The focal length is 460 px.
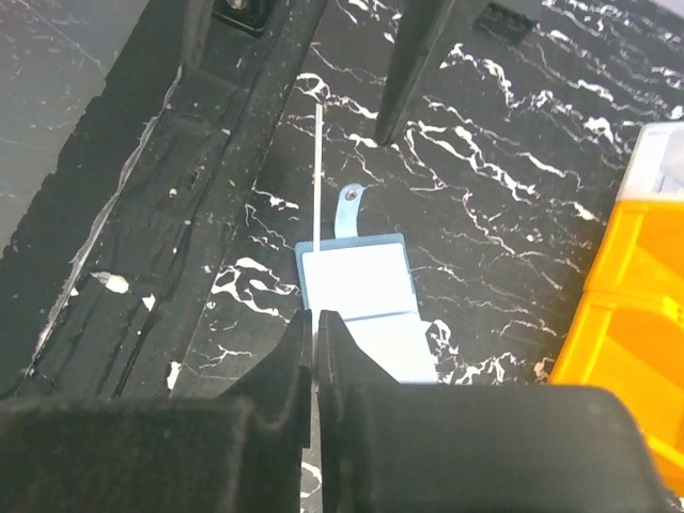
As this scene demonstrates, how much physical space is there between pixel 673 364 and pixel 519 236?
191mm

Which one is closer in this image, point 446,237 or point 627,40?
point 446,237

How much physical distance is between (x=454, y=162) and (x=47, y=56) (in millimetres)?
393

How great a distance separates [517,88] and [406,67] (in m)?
0.416

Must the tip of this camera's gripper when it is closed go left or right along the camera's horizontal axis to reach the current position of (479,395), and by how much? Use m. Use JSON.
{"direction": "right", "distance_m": 0.018}

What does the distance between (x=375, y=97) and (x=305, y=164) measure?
11.4cm

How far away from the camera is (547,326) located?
1.524 feet

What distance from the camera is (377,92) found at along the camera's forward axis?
1.592 feet

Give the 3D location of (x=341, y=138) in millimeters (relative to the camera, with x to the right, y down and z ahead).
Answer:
(-1, -116, 456)

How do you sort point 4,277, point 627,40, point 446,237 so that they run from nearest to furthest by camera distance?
point 4,277 < point 446,237 < point 627,40

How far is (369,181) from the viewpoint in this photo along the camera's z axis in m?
0.451

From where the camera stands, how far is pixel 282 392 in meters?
0.080

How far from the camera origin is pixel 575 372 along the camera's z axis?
0.410 meters

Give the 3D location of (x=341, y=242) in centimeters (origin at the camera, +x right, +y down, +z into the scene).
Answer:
(-0.1, -1.3, 41.4)

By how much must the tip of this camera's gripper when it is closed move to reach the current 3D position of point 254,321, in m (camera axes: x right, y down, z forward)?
(-0.064, 0.033, 0.232)

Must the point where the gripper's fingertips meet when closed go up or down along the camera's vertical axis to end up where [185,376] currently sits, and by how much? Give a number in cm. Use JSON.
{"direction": "down", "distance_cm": 7.3}

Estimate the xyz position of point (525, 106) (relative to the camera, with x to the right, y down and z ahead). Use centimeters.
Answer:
(21.0, -17.3, 54.2)

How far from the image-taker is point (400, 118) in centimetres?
19.0

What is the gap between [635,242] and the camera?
0.523 metres

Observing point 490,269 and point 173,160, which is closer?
point 173,160

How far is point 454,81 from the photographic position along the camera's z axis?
52.1cm

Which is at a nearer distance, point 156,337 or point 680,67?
point 156,337

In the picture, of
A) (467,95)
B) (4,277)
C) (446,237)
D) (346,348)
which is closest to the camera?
(346,348)

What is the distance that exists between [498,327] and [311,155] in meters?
0.242

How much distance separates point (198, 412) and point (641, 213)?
55.0cm

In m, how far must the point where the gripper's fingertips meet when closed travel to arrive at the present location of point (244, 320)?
0.243

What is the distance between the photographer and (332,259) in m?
0.404
